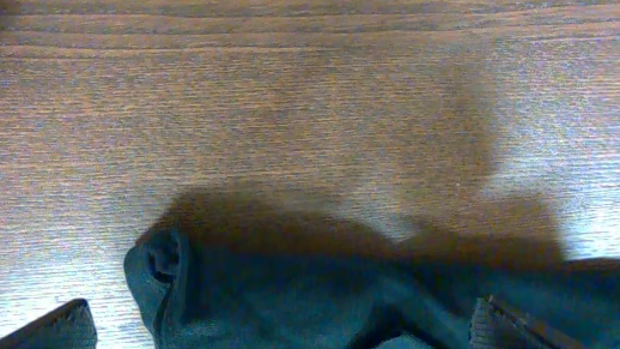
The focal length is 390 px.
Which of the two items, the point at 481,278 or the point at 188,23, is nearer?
the point at 188,23

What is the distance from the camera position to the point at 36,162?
6.41 inches

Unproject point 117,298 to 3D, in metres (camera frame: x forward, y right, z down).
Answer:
(0.181, -0.093, 0.060)

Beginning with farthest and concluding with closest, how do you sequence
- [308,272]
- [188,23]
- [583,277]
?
1. [583,277]
2. [308,272]
3. [188,23]

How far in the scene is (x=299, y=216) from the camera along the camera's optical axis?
0.601 feet

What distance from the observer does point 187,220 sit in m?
0.177

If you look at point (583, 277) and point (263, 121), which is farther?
point (583, 277)

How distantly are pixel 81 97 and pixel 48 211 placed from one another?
55mm

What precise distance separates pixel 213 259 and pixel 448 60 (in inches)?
5.41

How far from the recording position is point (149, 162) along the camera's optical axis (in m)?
0.169

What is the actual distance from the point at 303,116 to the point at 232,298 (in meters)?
0.087

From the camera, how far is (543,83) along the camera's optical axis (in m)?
0.183

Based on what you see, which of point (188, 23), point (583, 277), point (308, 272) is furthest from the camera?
point (583, 277)

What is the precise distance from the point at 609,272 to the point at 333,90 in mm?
174

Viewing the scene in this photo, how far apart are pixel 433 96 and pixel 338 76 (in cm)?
4.5

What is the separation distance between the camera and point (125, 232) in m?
0.175

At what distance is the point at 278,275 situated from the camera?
177 millimetres

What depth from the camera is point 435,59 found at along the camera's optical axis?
17.5cm

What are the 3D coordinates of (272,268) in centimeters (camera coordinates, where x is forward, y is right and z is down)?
(17.8, -1.8, 4.3)

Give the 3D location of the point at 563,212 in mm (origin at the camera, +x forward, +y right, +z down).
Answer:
(200, 126, 19)

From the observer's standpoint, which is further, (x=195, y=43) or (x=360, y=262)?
(x=360, y=262)

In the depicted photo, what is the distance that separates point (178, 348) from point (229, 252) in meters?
0.047

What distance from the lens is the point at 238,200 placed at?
7.01 inches
